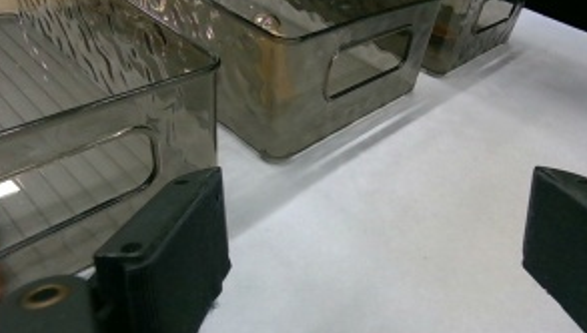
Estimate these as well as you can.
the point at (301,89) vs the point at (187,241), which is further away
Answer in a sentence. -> Between the point at (301,89) and the point at (187,241), the greater distance from the camera belongs to the point at (301,89).
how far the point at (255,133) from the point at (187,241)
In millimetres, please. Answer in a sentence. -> Between the point at (255,133) and the point at (187,241), the distance is 171 millimetres.
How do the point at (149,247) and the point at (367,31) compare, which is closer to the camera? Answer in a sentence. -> From the camera's viewpoint, the closer of the point at (149,247) and the point at (367,31) is the point at (149,247).
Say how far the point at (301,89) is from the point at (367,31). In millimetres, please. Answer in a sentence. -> The 3D distance between the point at (301,89) and the point at (367,31) comes to 53 millimetres.
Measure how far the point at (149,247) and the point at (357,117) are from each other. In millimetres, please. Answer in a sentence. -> The 3D distance between the point at (149,247) and the point at (357,117) comes to 231 millimetres.
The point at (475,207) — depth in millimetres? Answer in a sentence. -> The picture puts the point at (475,207) at a depth of 238 millimetres.
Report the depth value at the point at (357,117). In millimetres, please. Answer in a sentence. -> The range from the camera to the point at (357,117) is 287 millimetres.
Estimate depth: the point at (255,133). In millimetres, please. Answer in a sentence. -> The picture puts the point at (255,133) at a depth of 249 millimetres.
